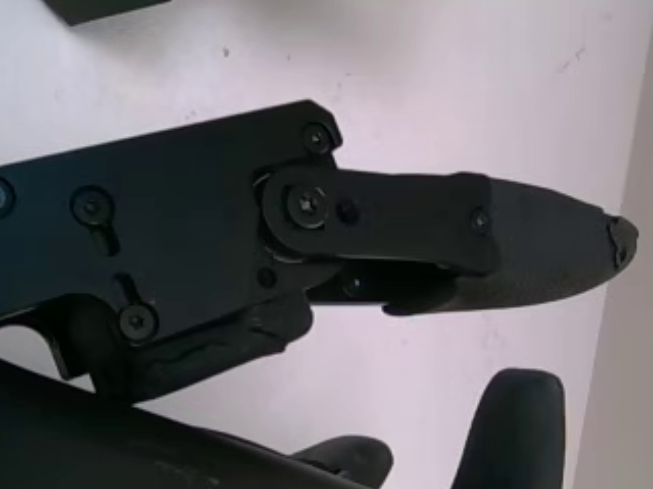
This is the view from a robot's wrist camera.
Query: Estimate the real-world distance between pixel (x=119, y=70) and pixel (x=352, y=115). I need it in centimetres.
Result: 12 cm
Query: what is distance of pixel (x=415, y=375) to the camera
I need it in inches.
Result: 15 in
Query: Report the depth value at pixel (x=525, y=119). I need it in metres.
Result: 0.50 m
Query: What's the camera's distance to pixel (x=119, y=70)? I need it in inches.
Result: 10 in
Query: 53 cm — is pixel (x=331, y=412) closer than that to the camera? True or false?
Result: true
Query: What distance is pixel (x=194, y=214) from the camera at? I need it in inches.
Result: 3 in
